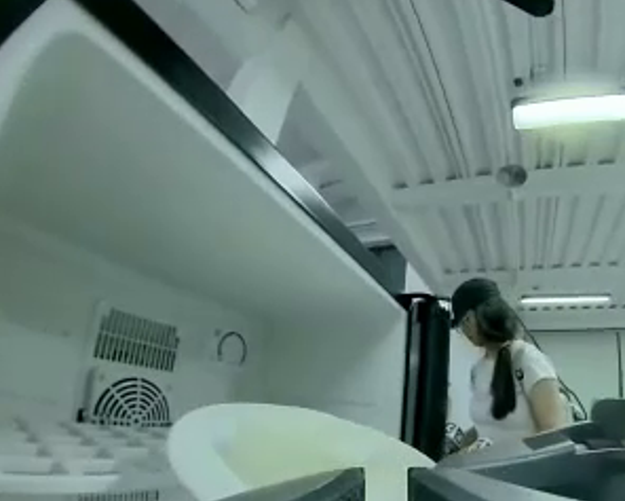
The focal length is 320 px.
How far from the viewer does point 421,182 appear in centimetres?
343.8

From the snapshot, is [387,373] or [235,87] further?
[235,87]

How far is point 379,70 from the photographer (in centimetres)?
235.6

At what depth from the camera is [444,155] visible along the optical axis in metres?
2.97

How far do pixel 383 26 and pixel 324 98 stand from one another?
2.224 ft

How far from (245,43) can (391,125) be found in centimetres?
144.0

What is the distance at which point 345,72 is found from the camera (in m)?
2.45

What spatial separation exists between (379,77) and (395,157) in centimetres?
93.3

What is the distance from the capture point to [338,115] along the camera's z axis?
8.593 feet

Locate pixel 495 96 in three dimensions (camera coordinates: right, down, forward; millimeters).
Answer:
(1374, -1303, 2223)

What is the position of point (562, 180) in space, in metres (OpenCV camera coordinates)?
(2.450, -0.826, 2.616)

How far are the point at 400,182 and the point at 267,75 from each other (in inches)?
80.21

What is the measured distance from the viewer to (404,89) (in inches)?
96.78

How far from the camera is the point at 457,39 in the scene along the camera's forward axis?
6.398 ft

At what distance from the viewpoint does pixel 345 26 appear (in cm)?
209.6

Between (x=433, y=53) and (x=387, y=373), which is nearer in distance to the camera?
(x=387, y=373)

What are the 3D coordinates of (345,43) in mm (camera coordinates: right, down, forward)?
(176, -1519, 2215)

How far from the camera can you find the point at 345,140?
2694 mm

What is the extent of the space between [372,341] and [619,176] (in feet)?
11.70

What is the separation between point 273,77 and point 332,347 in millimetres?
2005
